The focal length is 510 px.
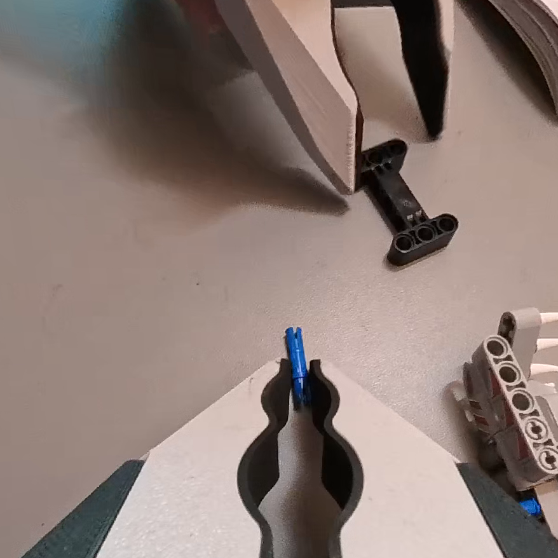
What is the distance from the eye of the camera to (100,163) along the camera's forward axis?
190 mm

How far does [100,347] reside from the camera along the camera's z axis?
0.156 m

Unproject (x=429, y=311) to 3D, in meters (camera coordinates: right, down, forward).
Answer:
(0.048, 0.013, 0.164)

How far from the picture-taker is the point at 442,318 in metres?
0.162

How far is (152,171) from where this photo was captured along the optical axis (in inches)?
7.44

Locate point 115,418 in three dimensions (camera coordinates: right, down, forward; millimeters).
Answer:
(-47, 42, 145)

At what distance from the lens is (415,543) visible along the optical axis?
2.72 inches

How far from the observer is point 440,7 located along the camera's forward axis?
17.4 centimetres

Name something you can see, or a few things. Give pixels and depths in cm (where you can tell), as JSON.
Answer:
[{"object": "black beam", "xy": [408, 214], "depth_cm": 17.3}, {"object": "small blue pin", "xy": [297, 363]}, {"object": "grey assembly", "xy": [548, 453], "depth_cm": 11.6}]

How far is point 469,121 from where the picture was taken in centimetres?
20.2

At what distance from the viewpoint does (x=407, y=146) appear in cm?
19.6
